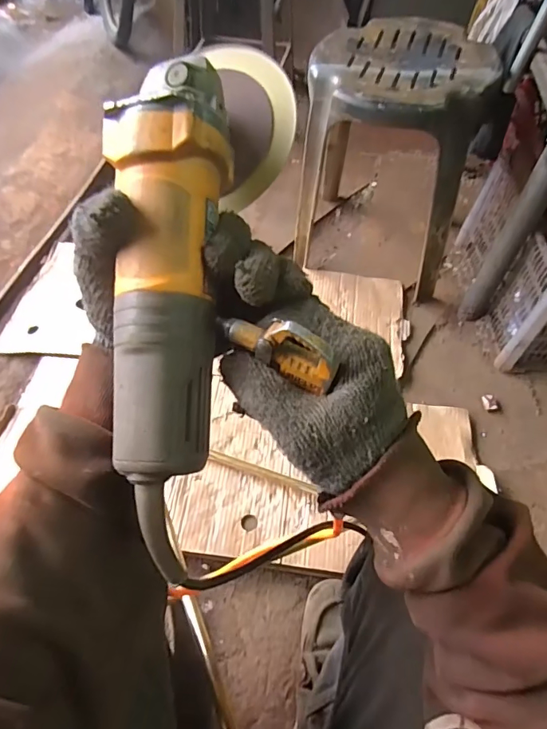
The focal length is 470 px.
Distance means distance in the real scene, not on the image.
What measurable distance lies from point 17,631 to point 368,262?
100.4cm

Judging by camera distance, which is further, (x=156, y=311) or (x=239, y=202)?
(x=239, y=202)

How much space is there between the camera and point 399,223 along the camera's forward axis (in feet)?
3.794

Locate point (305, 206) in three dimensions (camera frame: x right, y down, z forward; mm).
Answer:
(68, -334, 983)

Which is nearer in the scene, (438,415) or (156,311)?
(156,311)

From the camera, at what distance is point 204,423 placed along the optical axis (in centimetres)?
27.3

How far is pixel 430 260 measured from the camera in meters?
0.959

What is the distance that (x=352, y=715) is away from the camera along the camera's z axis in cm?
33.5

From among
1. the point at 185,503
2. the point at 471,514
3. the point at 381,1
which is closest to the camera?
the point at 471,514

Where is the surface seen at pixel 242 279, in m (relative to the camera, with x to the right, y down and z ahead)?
(-0.017, -0.047, 0.259)

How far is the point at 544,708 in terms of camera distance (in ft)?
0.769

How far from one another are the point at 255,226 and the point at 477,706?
107.3cm

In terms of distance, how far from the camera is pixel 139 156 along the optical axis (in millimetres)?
262

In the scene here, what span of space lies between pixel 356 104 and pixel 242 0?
1.515 metres

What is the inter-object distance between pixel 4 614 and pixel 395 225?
3.676 ft

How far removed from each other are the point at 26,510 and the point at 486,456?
0.781 metres

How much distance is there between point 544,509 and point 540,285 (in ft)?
1.259

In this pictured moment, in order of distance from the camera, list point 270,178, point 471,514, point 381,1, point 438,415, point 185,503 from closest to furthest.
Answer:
point 471,514 < point 270,178 < point 185,503 < point 438,415 < point 381,1

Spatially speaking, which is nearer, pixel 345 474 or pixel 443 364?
pixel 345 474

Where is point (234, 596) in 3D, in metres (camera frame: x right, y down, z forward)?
(-0.058, 0.350, 0.705)

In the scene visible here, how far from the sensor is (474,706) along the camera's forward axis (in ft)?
0.834

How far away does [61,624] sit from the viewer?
262 mm

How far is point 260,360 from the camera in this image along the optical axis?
0.270 meters
